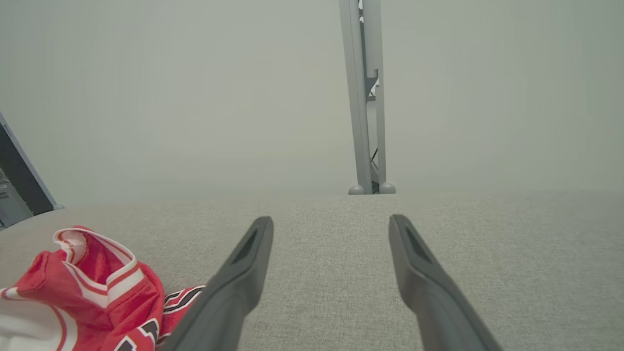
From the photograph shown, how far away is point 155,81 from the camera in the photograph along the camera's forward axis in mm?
717

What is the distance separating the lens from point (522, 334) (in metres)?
0.178

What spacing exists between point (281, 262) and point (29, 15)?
899mm

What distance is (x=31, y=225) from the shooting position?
0.522m

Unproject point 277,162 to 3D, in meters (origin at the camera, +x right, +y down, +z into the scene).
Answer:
(-0.087, -0.033, 0.734)

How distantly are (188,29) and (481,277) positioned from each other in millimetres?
714

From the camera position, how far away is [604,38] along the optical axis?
0.483m

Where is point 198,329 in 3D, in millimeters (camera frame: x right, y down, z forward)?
(-25, 34, 62)

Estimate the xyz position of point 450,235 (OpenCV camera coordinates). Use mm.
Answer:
(145, 63, 288)

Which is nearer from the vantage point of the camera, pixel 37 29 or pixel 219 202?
pixel 219 202

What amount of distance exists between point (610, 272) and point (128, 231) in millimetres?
549

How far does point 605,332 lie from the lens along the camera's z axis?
171 mm

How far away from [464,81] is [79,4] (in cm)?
85.9

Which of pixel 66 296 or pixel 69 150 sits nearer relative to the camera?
pixel 66 296

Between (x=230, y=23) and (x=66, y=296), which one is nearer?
(x=66, y=296)

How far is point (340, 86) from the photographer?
2.084 ft

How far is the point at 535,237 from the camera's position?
26.9 cm

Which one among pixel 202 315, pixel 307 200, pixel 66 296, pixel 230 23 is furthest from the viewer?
pixel 230 23

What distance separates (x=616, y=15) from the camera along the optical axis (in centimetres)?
46.6

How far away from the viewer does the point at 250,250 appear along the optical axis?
8.7 cm

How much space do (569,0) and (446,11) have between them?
20.7 cm

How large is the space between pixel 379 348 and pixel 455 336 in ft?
0.503

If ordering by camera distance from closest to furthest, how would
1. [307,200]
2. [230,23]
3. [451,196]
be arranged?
[451,196]
[307,200]
[230,23]
